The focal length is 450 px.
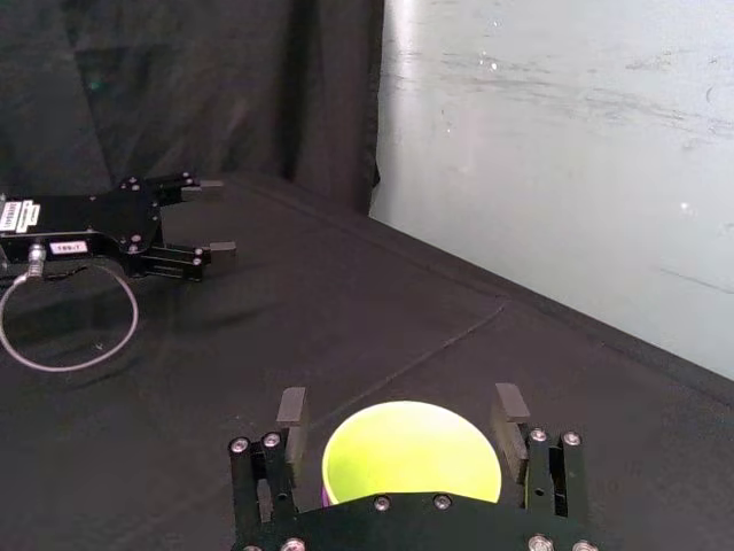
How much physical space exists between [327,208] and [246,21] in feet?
1.10

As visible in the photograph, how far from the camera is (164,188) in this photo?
1.185 feet

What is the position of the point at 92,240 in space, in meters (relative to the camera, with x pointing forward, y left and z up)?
(0.312, 0.194, 0.029)

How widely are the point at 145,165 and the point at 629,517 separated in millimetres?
762

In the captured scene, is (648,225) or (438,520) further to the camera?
(648,225)

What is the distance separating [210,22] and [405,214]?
1.675ft

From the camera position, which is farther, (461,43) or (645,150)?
(461,43)

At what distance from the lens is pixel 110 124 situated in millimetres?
667

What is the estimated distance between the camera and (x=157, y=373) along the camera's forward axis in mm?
342

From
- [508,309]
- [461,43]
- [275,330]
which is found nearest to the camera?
[275,330]

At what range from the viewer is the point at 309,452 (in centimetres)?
28.1

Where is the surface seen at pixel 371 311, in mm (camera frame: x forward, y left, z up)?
(422, 1, -27)

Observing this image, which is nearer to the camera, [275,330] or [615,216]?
[275,330]

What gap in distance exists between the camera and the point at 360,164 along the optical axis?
2.730 ft

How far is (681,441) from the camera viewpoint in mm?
290

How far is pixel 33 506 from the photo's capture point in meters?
0.25

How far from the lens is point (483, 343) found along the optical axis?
379 mm

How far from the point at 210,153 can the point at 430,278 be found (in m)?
0.50

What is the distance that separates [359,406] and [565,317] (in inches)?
8.56

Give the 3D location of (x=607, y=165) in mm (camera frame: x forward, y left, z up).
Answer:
(619, -325, 161)

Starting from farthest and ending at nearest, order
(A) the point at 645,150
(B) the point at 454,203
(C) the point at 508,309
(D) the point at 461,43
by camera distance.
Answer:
(B) the point at 454,203
(D) the point at 461,43
(A) the point at 645,150
(C) the point at 508,309

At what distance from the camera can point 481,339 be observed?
0.38m

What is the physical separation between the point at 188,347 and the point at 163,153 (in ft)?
1.59
